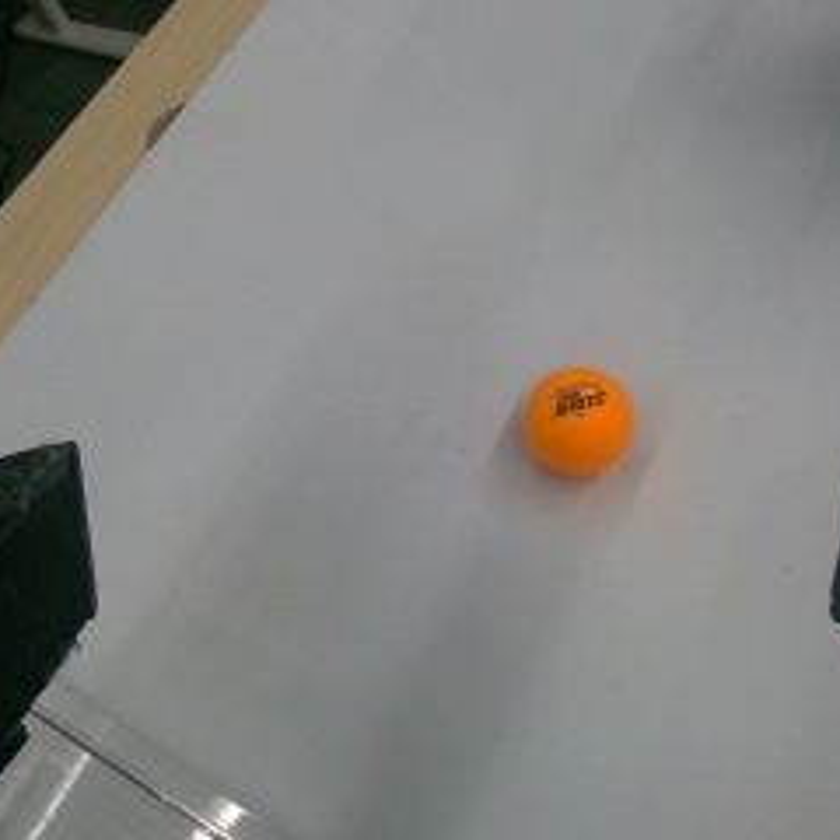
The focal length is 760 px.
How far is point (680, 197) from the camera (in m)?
0.349
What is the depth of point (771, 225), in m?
0.333
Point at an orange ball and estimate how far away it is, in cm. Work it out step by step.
Position in the image: (579, 411)
Edges: (526, 421), (631, 421)
Size in the image = 631 - 526 = 105 px
Actual size ≈ 3.7 cm
Distance from the camera = focal length × actual size / size in the image = 760 × 3.7 / 105 = 26.8 cm
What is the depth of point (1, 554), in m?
0.070
